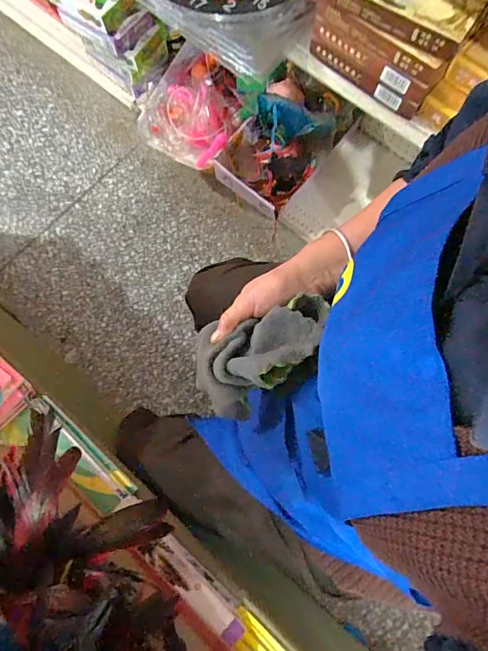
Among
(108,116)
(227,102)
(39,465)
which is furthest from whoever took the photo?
(108,116)

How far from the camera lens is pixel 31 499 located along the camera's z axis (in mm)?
326

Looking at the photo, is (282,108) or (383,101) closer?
(383,101)

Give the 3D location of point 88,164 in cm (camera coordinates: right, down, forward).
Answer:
(-48.4, -49.9, 132.4)

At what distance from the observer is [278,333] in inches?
15.66

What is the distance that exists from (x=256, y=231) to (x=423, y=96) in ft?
2.281

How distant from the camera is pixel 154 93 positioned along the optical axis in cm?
115.8

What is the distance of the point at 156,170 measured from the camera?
132.0 centimetres

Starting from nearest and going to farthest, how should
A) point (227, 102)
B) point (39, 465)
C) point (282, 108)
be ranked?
point (39, 465) < point (282, 108) < point (227, 102)

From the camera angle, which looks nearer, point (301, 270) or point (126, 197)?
point (301, 270)

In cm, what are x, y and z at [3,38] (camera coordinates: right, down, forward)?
(-79.8, -95.1, 142.5)

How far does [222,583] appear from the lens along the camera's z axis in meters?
0.524

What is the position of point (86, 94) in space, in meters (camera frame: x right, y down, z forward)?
(-0.513, -0.751, 1.393)

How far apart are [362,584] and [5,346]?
3.389 feet

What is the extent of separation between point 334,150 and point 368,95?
43.1 cm

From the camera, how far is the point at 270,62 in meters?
0.673

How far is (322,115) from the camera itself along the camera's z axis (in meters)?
1.013

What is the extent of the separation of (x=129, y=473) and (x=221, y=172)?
2.648ft

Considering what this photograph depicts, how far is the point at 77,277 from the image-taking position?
1.212 meters

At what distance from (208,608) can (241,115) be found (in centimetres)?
107.5

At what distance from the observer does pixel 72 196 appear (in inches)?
50.67

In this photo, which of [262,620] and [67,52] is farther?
[67,52]

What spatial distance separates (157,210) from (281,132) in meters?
0.442
